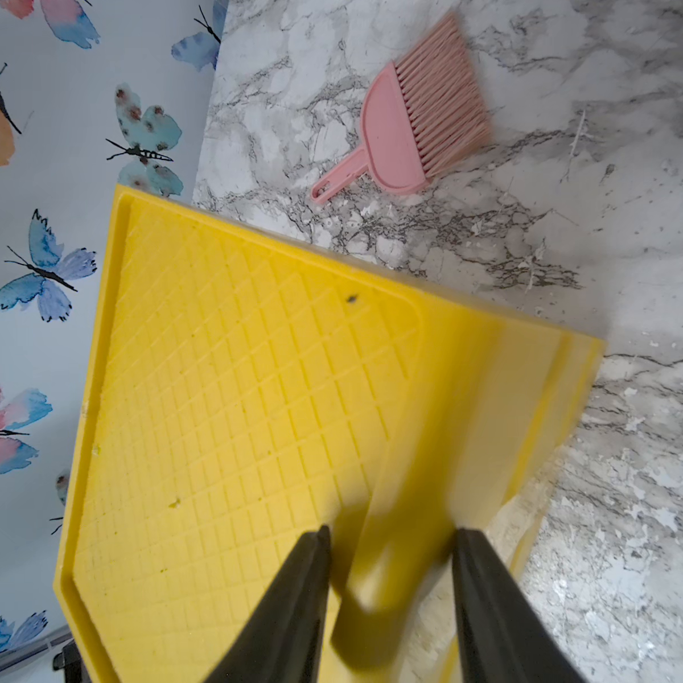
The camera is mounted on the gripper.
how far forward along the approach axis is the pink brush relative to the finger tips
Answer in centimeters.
31.6 cm.
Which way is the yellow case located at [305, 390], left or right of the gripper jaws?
Left.
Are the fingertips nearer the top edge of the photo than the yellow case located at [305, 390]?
No.
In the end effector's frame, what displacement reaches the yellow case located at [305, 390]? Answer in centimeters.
2.1 cm left / 3.0 cm up / 2.4 cm forward.
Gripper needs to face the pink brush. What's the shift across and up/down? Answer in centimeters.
3.2 cm right / 10.2 cm up.
